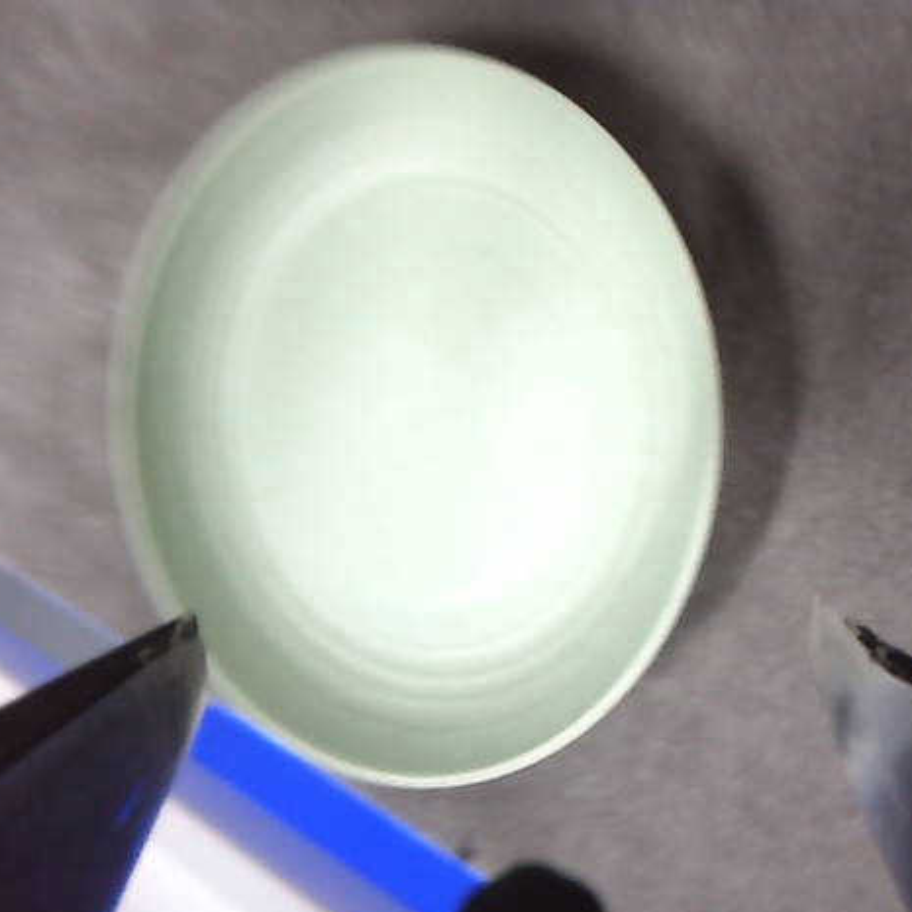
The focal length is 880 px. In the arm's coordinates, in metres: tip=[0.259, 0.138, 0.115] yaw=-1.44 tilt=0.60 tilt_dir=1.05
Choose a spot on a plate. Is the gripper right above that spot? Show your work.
Plate: pixel (426, 403)
Spot straight below the gripper: (685, 572)
Gap right in the picture ≈ -0.086 m
Gap up in the picture ≈ 0.042 m
Picture right, in the arm's axes = (cos(yaw), sin(yaw)) = (cos(-1.44), sin(-1.44)) = (0.130, -0.991)
Picture up, in the arm's axes = (-sin(yaw), cos(yaw)) = (0.991, 0.130)
Move = gap right × picture right + gap up × picture up = -0.086 × (0.130, -0.991) + 0.042 × (0.991, 0.130) = (0.030, 0.091) m
New position = tip + move = (0.259, 0.138) + (0.030, 0.091) = (0.289, 0.229) m
Distance to move = √(0.030² + 0.091²) = 0.096 m
Lined up (within 0.02 m)? 0.096 ≥ 0.02, so no
